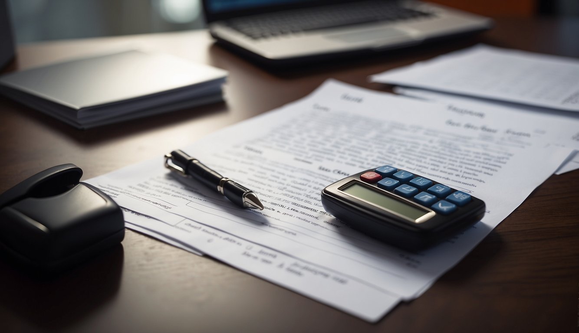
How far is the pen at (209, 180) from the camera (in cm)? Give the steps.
Edges: (165, 154), (264, 207)
Actual size across the line of sight ≈ 11.0 cm
Size in pixels = √((264 − 165)² + (207 − 154)²) = 112 px
Focal length ≈ 510 px
Distance from the camera = focal length × actual size ÷ size in pixels = 510 × 11.0 ÷ 112 = 50.1 cm
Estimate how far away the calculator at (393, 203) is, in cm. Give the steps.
Edges: (321, 192), (485, 210)
Actual size across the line of sight ≈ 13.5 cm
Size in pixels = √((485 − 321)² + (210 − 192)²) = 165 px
Distance from the camera = focal length × actual size ÷ size in pixels = 510 × 13.5 ÷ 165 = 41.7 cm
